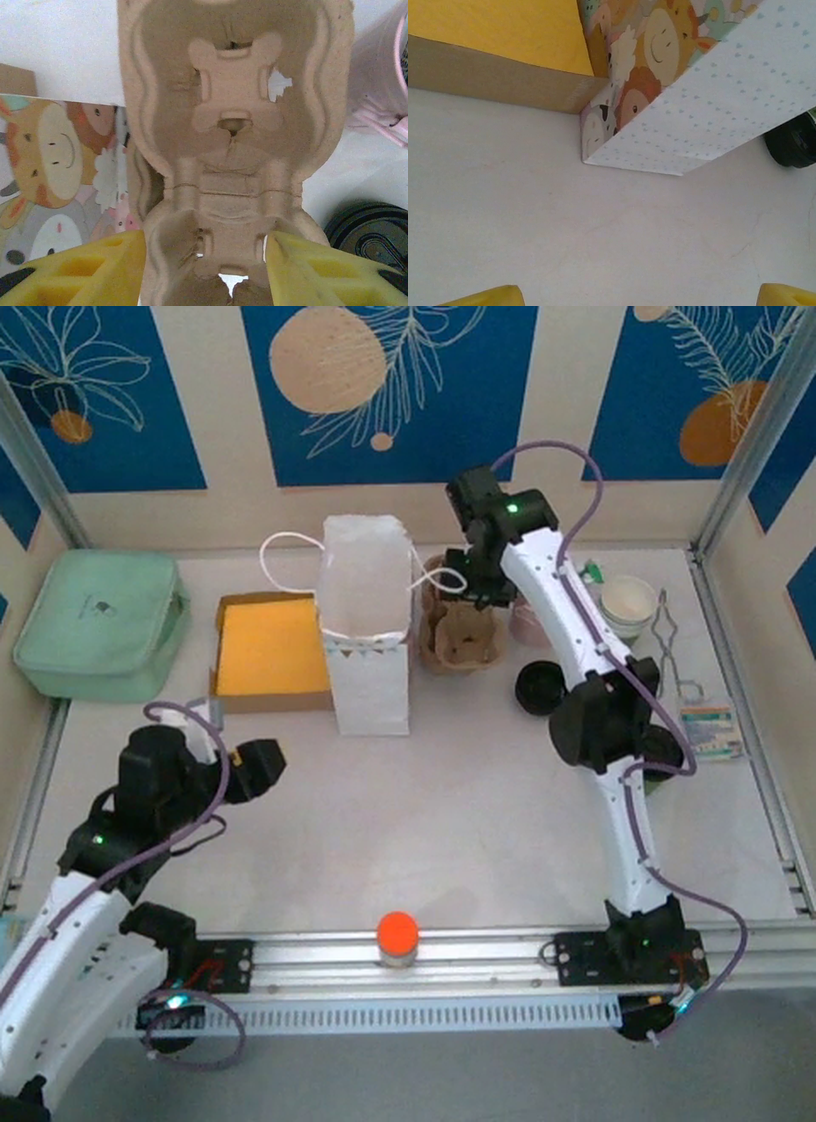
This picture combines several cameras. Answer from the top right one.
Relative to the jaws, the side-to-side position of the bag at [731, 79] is 5.6 cm right.
